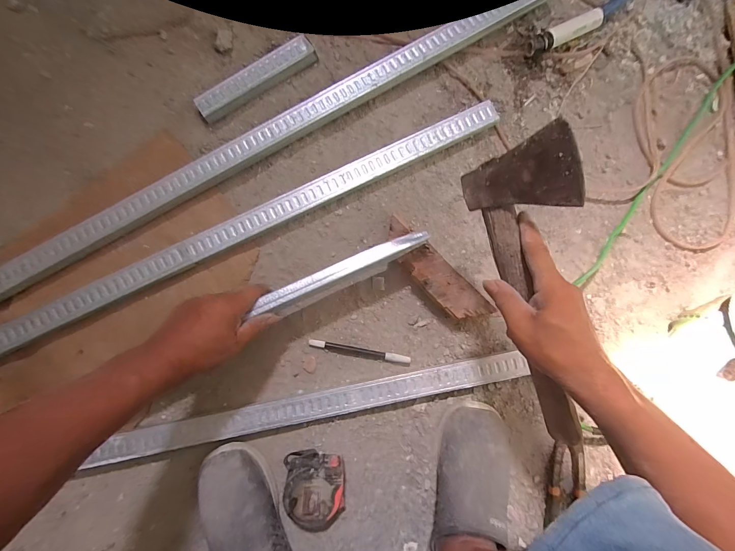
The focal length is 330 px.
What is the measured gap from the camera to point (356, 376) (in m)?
0.478

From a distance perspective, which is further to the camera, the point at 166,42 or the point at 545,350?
the point at 166,42

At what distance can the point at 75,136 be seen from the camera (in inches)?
18.31

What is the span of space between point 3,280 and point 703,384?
0.988m

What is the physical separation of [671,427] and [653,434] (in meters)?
0.021

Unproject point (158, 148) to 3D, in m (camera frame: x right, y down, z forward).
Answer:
(-0.299, -0.182, 0.469)

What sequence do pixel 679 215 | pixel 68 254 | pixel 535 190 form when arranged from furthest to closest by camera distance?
pixel 679 215 > pixel 68 254 > pixel 535 190

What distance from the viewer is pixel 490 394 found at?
47.0 centimetres

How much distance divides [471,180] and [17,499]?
0.434 metres

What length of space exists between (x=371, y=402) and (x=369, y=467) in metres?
0.101

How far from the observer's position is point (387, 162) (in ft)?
1.554

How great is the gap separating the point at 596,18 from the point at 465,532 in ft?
2.358

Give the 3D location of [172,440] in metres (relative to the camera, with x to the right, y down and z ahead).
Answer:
(-0.261, 0.222, 0.439)

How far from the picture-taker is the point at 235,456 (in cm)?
42.6

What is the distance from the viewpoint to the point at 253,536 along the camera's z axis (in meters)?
0.400

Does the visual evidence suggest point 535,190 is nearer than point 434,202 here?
Yes

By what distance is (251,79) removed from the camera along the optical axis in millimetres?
464

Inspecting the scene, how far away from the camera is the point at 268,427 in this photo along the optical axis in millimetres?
439

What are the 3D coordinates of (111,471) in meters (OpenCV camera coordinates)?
(-0.355, 0.272, 0.454)

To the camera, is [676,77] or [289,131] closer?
[289,131]

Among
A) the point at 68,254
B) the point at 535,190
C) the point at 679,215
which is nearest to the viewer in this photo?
the point at 535,190

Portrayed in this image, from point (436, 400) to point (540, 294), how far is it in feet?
0.776

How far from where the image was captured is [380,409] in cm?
46.6
